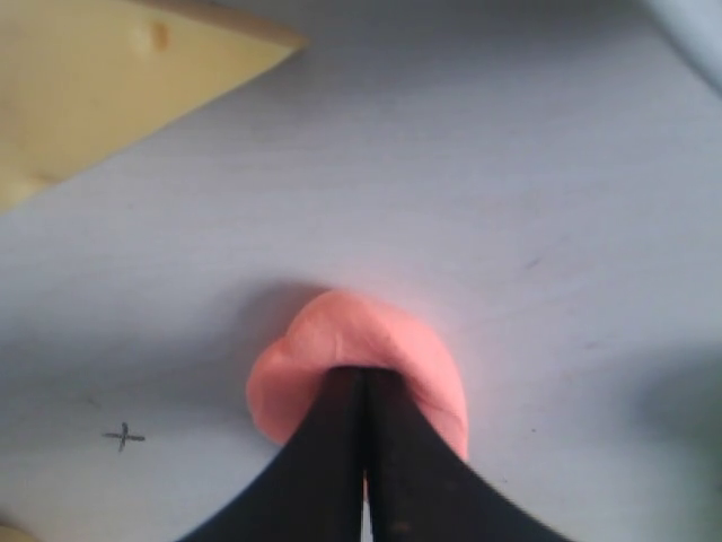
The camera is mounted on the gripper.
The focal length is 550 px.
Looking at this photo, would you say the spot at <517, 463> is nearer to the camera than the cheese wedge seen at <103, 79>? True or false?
false
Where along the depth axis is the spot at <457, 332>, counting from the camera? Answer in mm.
about 127 mm
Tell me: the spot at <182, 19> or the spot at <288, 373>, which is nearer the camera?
the spot at <182, 19>
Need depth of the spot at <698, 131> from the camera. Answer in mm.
about 108 mm
